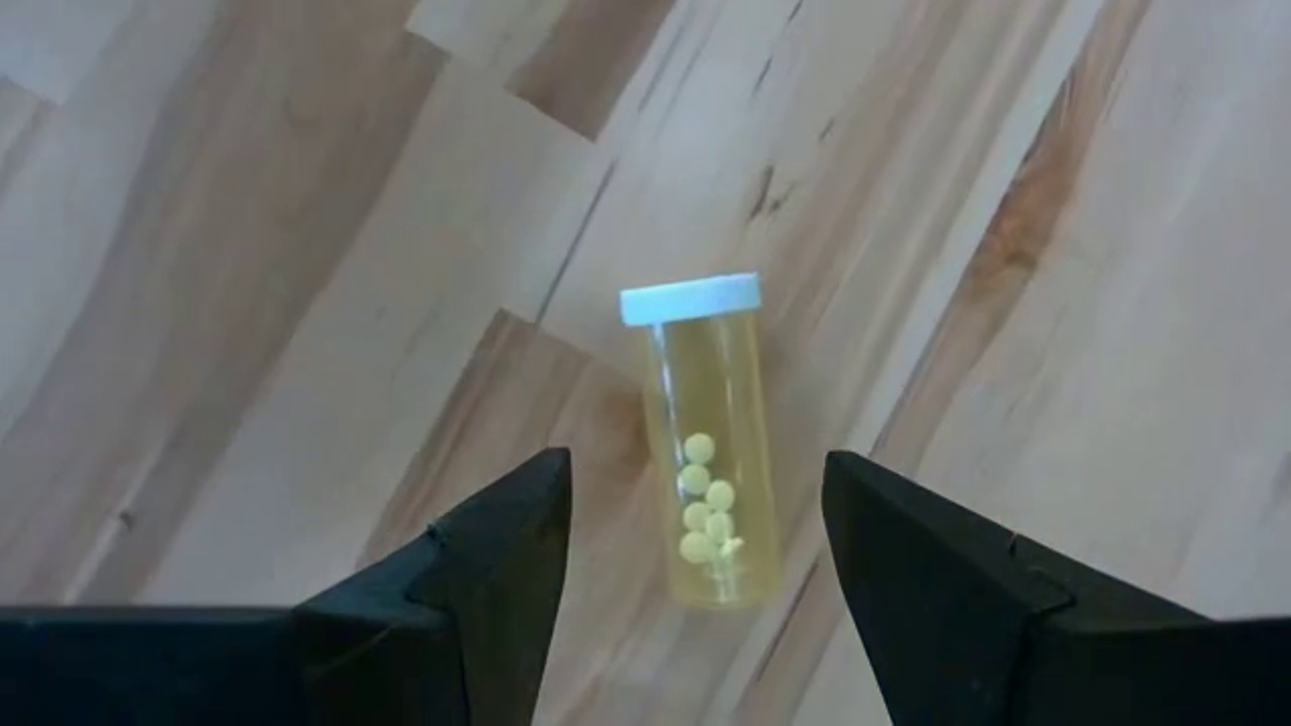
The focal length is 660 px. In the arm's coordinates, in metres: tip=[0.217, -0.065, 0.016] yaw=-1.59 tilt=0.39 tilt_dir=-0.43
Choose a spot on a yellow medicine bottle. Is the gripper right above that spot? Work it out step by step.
Yellow medicine bottle: at (711, 454)
Going straight down, the gripper lands at: (675, 459)
Offset right in the picture ≈ 0.007 m
Offset up in the picture ≈ 0.001 m
Picture right, in the arm's axes = (cos(yaw), sin(yaw)) = (cos(-1.59), sin(-1.59)) = (-0.019, -1.000)
Picture up, in the arm's axes = (-sin(yaw), cos(yaw)) = (1.000, -0.019)
Move = offset right · picture right + offset up · picture up = 0.007 · (-0.019, -1.000) + 0.001 · (1.000, -0.019) = (0.001, -0.007) m
New position = tip + move = (0.217, -0.065) + (0.001, -0.007) = (0.218, -0.072) m
Distance to move = √(0.001² + (-0.007)²) = 0.007 m
Lined up (within 0.02 m)? 0.007 < 0.02, so yes
